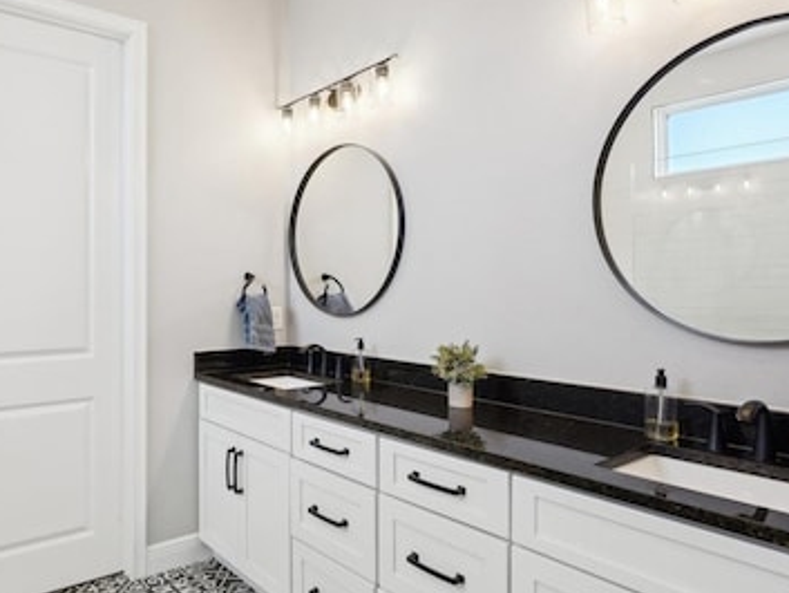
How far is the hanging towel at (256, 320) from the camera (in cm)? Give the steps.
Endpoints: (251, 292), (261, 350)
Real size ≈ 28.2 cm
Size in the image = √((261 − 251)² + (350 − 292)²) = 59 px
Focal length ≈ 610 px
Depth = focal length × real size ÷ size in the image = 610 × 28.2 ÷ 59 = 291.6 cm
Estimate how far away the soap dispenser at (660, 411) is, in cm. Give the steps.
Endpoints: (662, 368), (662, 444)
Real size ≈ 20.5 cm
Size in the image = 444 − 368 = 76 px
Depth = focal length × real size ÷ size in the image = 610 × 20.5 ÷ 76 = 164.5 cm
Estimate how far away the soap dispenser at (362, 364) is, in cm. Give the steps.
Endpoints: (358, 337), (362, 389)
Real size ≈ 22.4 cm
Size in the image = √((362 − 358)² + (389 − 337)²) = 52 px
Depth = focal length × real size ÷ size in the image = 610 × 22.4 ÷ 52 = 262.8 cm
